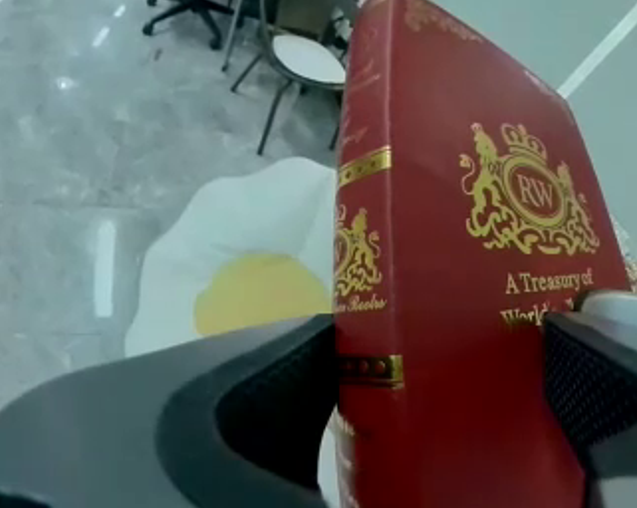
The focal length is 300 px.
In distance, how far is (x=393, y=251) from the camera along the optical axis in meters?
0.07

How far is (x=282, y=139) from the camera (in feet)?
4.57

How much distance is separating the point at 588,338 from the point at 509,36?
50.16 inches

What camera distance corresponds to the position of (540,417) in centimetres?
7.5

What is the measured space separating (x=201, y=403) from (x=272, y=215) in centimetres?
82.2

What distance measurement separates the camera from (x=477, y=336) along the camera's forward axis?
7.6 centimetres

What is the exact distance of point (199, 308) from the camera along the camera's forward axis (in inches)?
30.42

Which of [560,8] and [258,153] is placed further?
[258,153]

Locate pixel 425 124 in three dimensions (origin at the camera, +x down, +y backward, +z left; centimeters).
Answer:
(-4.0, -8.3, -3.1)

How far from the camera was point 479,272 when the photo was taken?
8.0cm

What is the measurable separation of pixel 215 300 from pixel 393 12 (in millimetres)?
782

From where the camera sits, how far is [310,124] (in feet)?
4.93

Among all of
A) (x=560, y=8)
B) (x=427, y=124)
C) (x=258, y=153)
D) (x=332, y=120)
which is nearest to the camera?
(x=427, y=124)

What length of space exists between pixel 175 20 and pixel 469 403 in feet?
7.07

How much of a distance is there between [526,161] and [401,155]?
0.06 m

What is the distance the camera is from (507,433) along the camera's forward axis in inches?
2.86

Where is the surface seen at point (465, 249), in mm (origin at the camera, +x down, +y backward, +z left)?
(0, -80, -41)

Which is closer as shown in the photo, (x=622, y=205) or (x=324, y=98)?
(x=622, y=205)

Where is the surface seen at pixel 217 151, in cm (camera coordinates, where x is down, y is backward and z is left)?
(-39.1, -123.3, 42.8)

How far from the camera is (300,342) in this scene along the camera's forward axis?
7.5 centimetres

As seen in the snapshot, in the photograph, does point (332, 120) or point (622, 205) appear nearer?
point (622, 205)

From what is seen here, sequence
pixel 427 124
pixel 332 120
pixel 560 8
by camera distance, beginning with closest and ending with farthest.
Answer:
pixel 427 124, pixel 560 8, pixel 332 120
